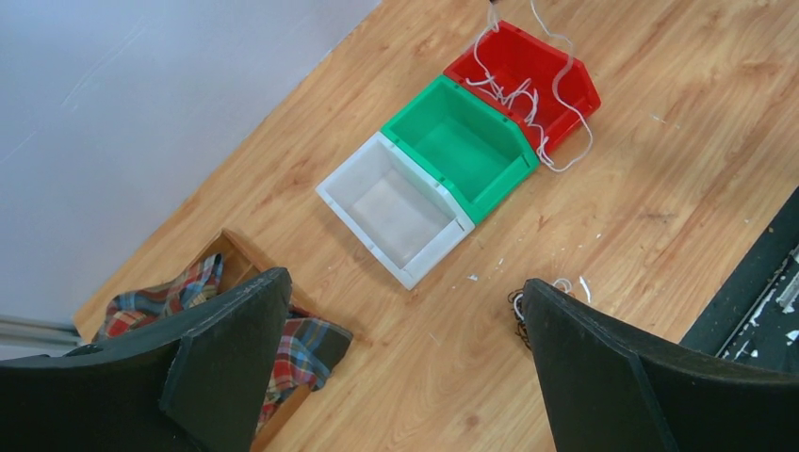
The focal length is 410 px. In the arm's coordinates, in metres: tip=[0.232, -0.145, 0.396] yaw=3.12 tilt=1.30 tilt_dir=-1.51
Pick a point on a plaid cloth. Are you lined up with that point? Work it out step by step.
Plaid cloth: pixel (315, 341)
Spot straight below the gripper: (493, 370)
Gap right in the image: about -0.186 m
Gap up in the image: about 0.024 m
Image right, in the arm's axes = (cos(yaw), sin(yaw)) = (cos(3.12), sin(3.12)) = (-1.000, 0.022)
Image up, in the arm's axes = (-sin(yaw), cos(yaw)) = (-0.022, -1.000)
Move = gap right * image right + gap up * image up = -0.186 * (-1.000, 0.022) + 0.024 * (-0.022, -1.000) = (0.185, -0.028) m
New position = tip + move = (0.232, -0.145) + (0.185, -0.028) = (0.417, -0.173) m
Length of the move = sqrt(0.185^2 + (-0.028)^2) = 0.187 m
Lined up (within 0.02 m)? 0.187 >= 0.02, so no
